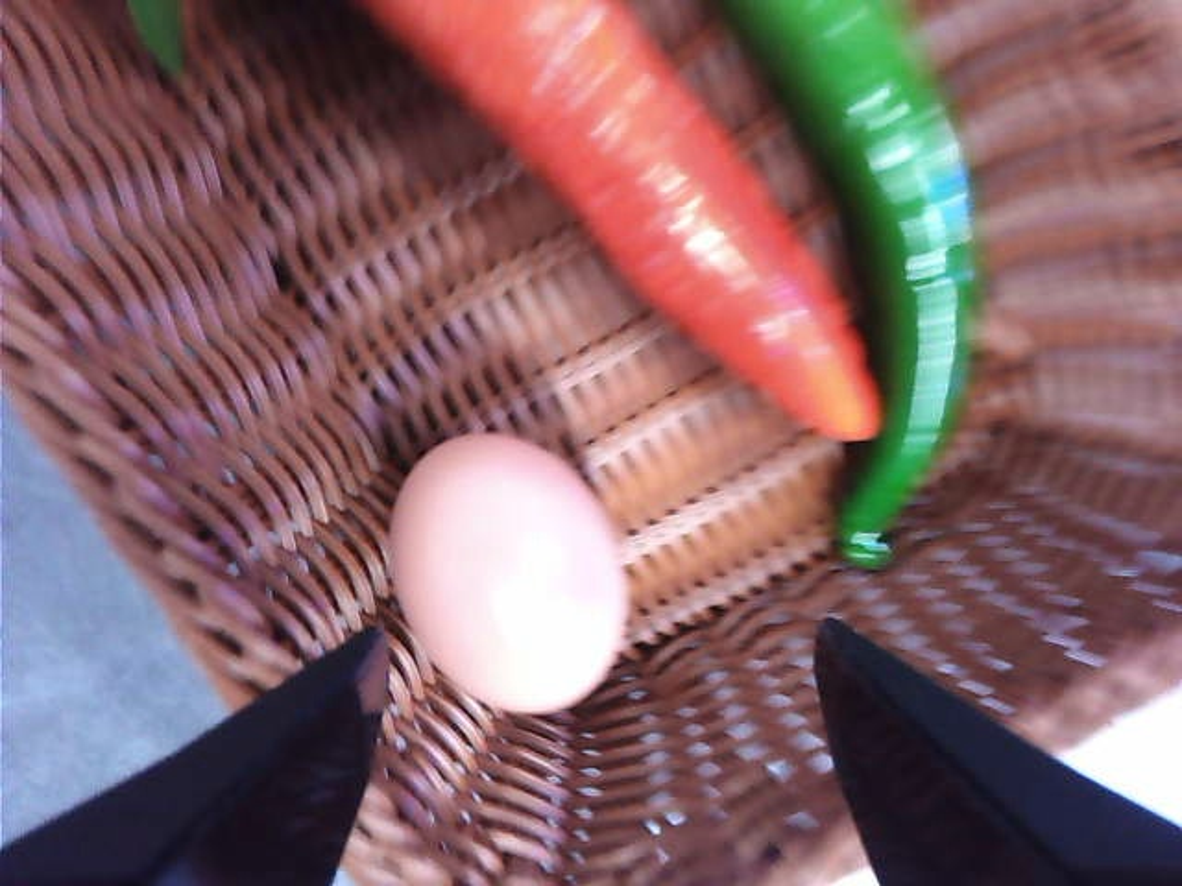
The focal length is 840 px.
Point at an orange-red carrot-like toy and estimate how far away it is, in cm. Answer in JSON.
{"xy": [567, 78], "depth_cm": 15.1}
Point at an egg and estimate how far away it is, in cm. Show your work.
Pixel: (510, 586)
Edge pixels: (509, 438), (509, 709)
Apparent span = 709 - 438 = 271 px
Real span ≈ 5.3 cm
Distance = focal length * real span / apparent span = 840 * 5.3 / 271 = 16.4 cm
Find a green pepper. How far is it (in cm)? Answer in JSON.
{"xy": [856, 87], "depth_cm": 15.6}
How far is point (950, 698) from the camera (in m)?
0.10
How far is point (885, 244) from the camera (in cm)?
17.3
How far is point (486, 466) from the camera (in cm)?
16.5
